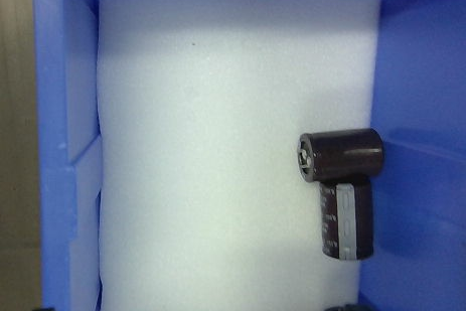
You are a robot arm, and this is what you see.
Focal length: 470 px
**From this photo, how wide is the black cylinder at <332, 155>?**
About 2.8 centimetres across.

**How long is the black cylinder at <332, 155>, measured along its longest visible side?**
4.6 centimetres.

